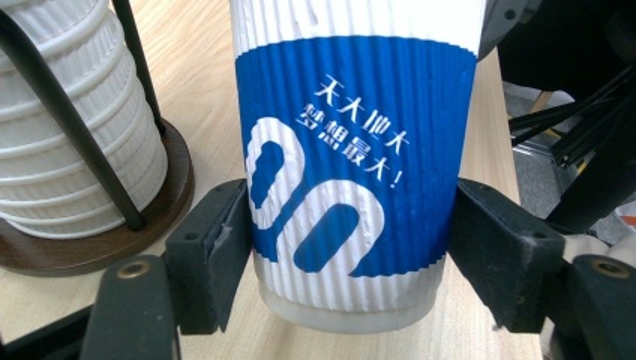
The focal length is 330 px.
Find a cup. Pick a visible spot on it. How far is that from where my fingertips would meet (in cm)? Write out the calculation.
Where the fingertips would meet: pixel (348, 198), depth ≈ 11.2 cm
Cup: pixel (356, 68), depth ≈ 5.6 cm
Ahead = object depth − fingertip depth = 5.6 − 11.2 = -5.6 cm
Right of the fingertips ≈ -0.4 cm
Down from the fingertips ≈ -2.6 cm
Straight-line distance = √(ahead² + right² + down²) = √((-5.6)² + (-0.4)² + (-2.6)²) = 6.2 cm
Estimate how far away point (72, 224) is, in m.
0.143
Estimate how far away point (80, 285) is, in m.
0.150
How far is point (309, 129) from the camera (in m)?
0.061
